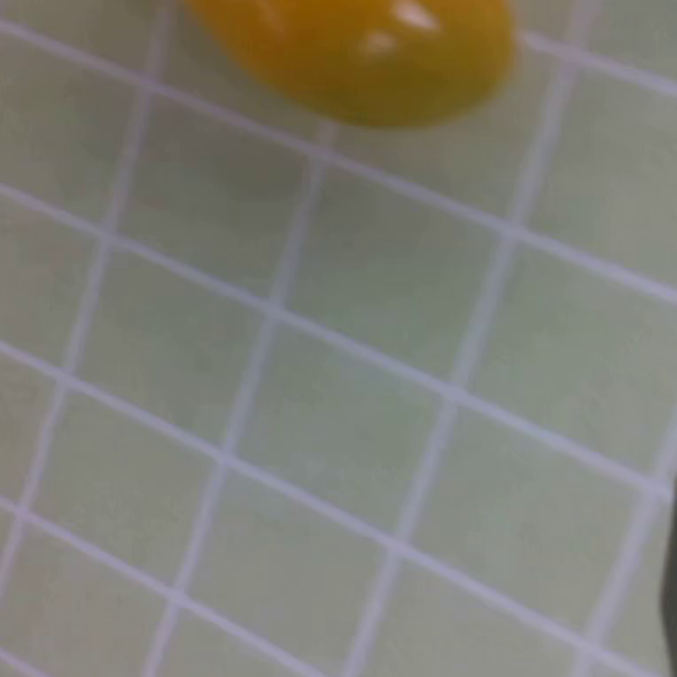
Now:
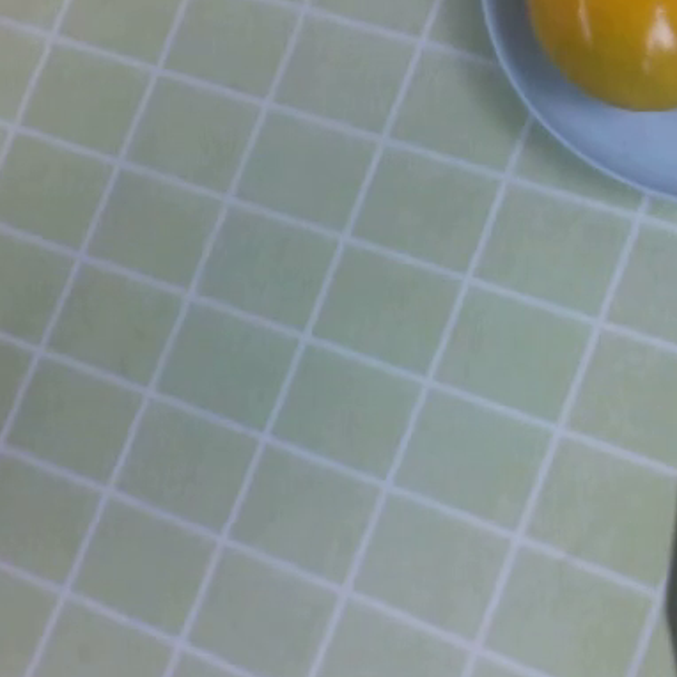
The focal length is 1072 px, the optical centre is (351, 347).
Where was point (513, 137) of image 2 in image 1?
out of view
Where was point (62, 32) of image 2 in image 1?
out of view
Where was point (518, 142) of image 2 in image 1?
out of view
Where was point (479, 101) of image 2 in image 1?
out of view
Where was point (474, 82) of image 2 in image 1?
out of view
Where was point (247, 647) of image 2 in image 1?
out of view
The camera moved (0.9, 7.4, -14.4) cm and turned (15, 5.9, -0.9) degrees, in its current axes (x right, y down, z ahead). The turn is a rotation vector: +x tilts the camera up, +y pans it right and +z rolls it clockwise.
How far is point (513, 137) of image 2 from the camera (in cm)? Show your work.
In image 1: out of view, so can't triangulate
Depth by eye ≈ 39.8 cm
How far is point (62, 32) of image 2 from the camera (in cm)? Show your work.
In image 1: out of view, so can't triangulate
Depth by eye ≈ 44.4 cm
